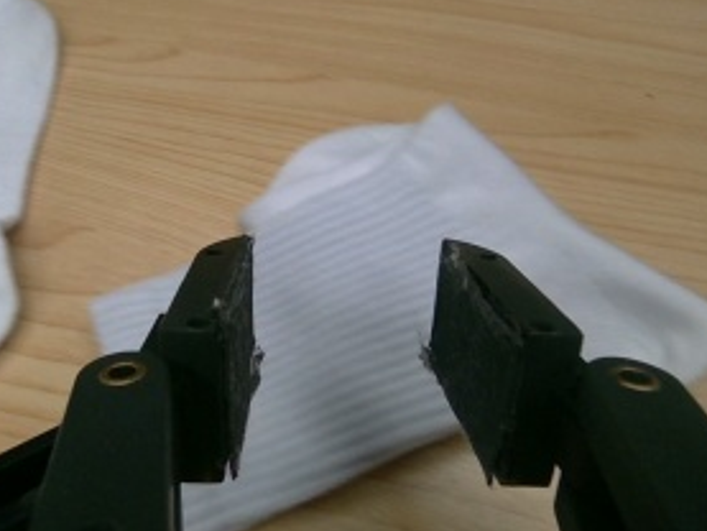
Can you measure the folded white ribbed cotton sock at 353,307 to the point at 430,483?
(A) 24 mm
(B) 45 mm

B

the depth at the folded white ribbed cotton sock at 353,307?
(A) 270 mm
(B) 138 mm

B

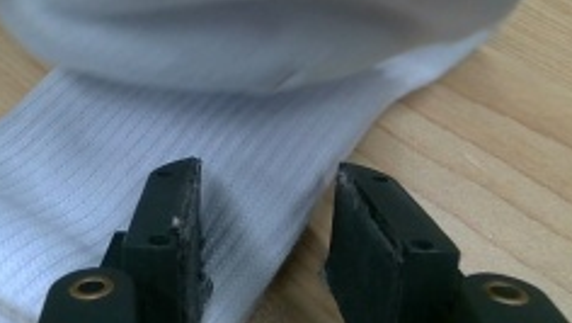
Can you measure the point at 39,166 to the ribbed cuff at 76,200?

13 mm

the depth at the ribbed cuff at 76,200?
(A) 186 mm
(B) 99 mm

B

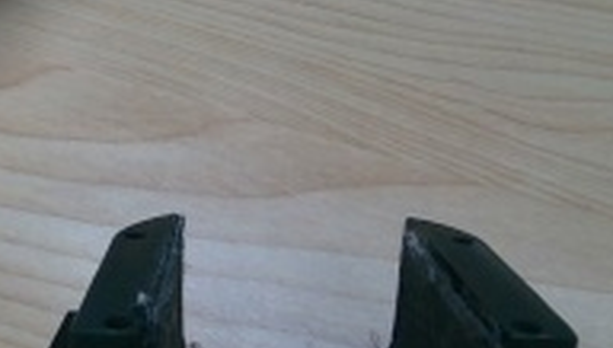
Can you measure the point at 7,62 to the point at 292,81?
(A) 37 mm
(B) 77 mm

B

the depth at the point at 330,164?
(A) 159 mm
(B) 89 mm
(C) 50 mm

A

